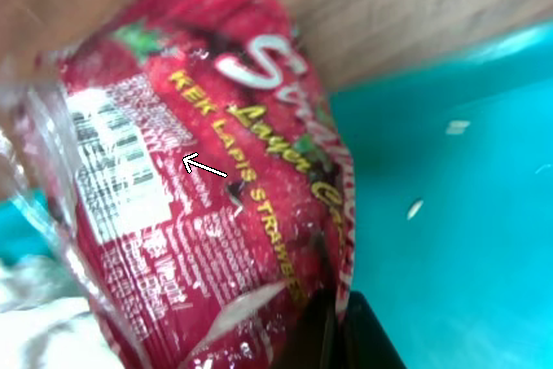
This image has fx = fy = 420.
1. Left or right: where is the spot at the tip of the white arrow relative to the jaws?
left
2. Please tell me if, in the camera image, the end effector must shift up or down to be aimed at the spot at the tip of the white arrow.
up
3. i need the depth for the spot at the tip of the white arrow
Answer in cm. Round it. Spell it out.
eleven centimetres
